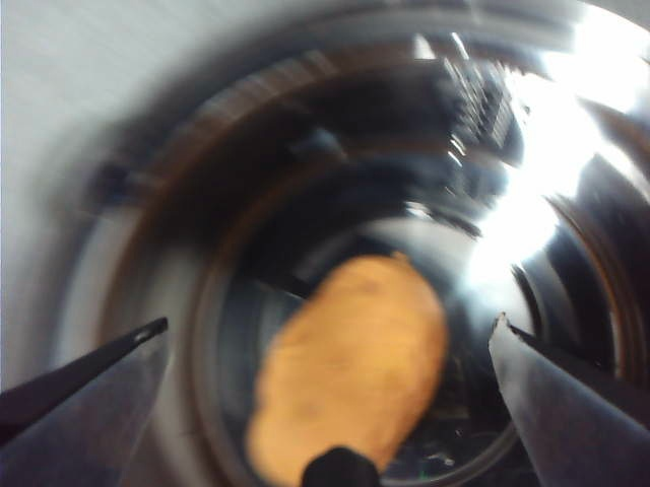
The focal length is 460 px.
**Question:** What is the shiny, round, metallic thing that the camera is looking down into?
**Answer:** It looks like a metal pot or bowl.

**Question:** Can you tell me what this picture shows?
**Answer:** A gripper is reaching down toward an orange-brown, potato-like object inside a shiny metal container on a light surface.

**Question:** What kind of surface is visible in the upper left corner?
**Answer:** A plain, light grey surface

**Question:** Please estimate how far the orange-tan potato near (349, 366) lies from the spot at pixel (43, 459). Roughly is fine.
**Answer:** The distance is about 9 centimeters.

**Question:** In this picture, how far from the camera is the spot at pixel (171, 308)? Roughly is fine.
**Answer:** It's roughly 20 centimeters from the lens.

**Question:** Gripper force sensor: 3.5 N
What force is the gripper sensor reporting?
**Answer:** 3.5 N

